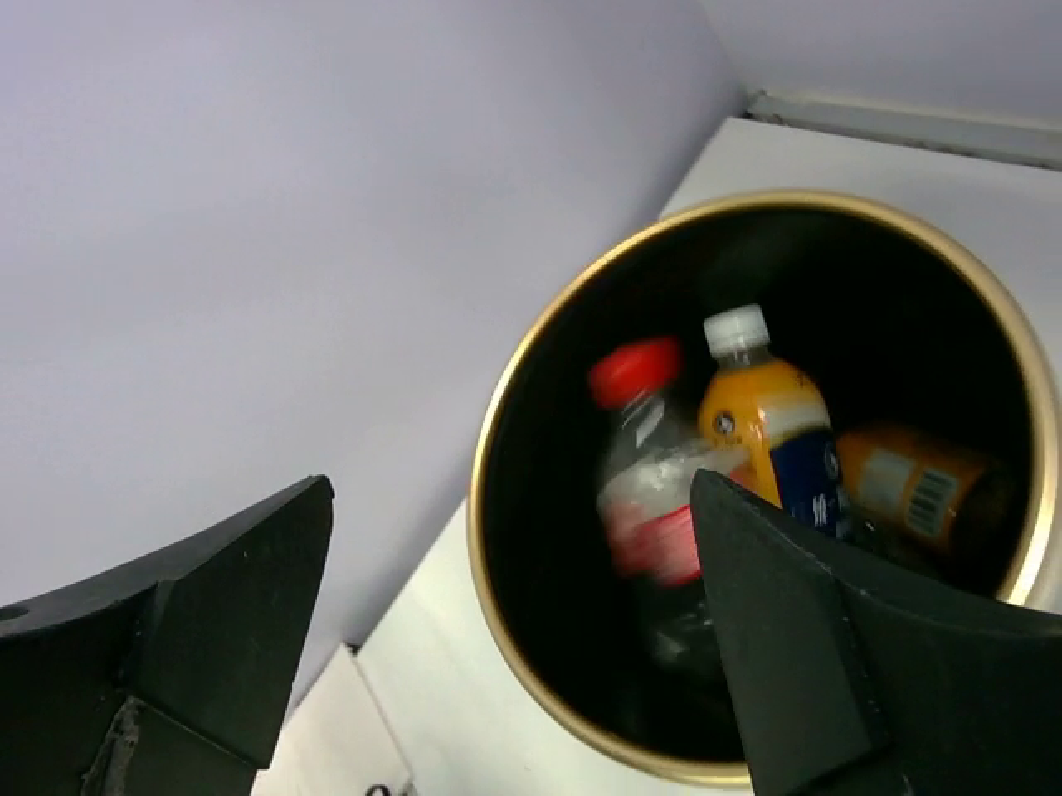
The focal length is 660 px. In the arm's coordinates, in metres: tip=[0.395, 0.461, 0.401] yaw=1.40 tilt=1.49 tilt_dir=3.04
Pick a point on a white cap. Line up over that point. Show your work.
White cap: at (737, 332)
Spot straight below the gripper: (894, 702)
Offset right in the image: about 0.015 m (measured in the arm's xy plane; from this camera angle, the point appears left of the landing spot)
Offset up in the image: about 0.140 m
Image right, in the arm's axes = (cos(yaw), sin(yaw)) = (cos(1.40), sin(1.40)) = (0.170, 0.985)
Image up, in the arm's axes = (-sin(yaw), cos(yaw)) = (-0.985, 0.170)
Move = offset right * image right + offset up * image up = 0.015 * (0.170, 0.985) + 0.140 * (-0.985, 0.170) = (-0.135, 0.039) m
Target = tip + move = (0.395, 0.461) + (-0.135, 0.039) = (0.260, 0.500) m
Length of the move = sqrt((-0.135)^2 + 0.039^2) = 0.141 m
Lined up before moving (within 0.02 m)? 0.141 >= 0.02, so no
